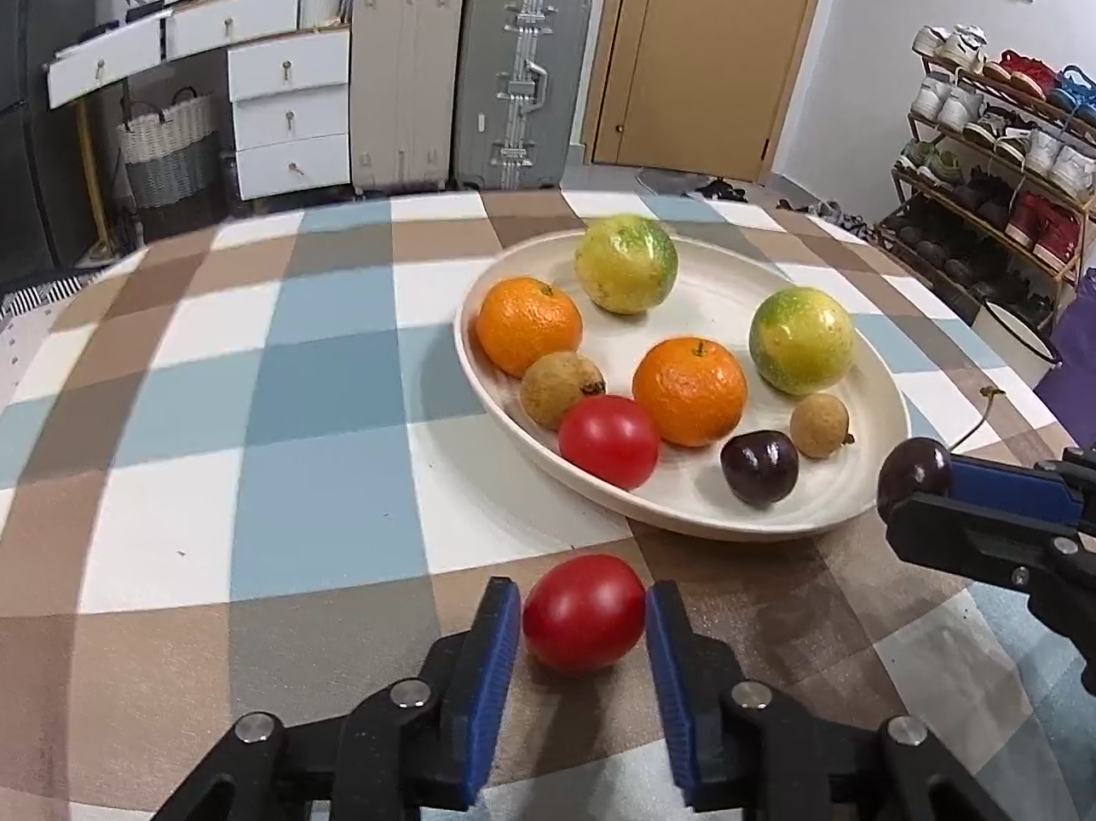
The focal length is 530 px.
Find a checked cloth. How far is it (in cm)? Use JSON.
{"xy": [222, 483], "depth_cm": 19.7}
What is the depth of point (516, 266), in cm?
29.8
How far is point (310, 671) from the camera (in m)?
0.15
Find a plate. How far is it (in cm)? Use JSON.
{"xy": [718, 291], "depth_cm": 35.0}
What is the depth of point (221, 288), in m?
0.30
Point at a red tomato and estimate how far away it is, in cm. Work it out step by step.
Position in the image: (609, 437)
Edge pixels: (566, 414), (657, 460)
Size in pixels = sqrt((657 - 566)**2 + (460 - 414)**2) = 102 px
True size ~ 4.0 cm
Distance from the camera = focal length * true size / size in pixels = 530 * 4.0 / 102 = 20.8 cm
